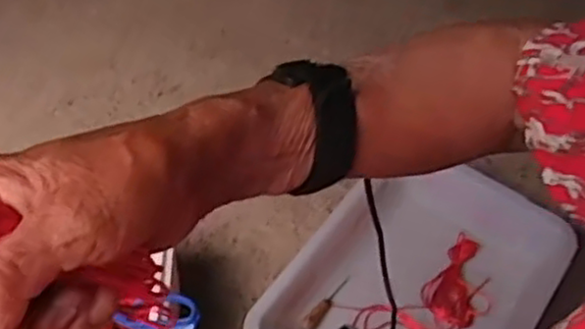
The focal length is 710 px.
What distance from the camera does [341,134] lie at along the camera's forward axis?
0.338m

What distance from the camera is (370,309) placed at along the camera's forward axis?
994 mm

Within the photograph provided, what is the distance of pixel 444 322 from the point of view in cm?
98.0

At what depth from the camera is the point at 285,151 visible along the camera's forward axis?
32.8 cm

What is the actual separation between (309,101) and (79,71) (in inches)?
45.63

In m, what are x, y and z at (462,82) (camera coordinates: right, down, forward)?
(0.087, -0.042, 0.367)

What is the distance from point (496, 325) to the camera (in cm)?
98.7

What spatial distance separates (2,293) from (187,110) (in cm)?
10.4

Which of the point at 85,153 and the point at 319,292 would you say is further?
the point at 319,292

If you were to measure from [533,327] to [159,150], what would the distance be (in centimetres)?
83.9

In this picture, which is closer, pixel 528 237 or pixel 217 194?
pixel 217 194

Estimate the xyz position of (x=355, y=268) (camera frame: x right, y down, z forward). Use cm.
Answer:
(9.2, 15.1, 103.7)

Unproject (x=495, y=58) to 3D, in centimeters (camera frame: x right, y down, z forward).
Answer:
(10.6, -5.5, 37.4)

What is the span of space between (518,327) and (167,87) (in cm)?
73.1

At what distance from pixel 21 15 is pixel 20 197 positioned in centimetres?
125.8

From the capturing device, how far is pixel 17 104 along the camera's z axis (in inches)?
51.93

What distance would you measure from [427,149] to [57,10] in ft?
3.966

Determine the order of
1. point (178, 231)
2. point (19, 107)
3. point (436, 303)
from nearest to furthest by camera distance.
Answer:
point (178, 231), point (436, 303), point (19, 107)

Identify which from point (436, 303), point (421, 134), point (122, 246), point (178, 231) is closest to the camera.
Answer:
point (122, 246)

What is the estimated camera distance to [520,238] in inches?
41.41

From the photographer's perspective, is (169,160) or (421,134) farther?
(421,134)

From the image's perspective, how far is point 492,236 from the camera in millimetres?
1057

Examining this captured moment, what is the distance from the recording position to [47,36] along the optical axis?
55.08 inches
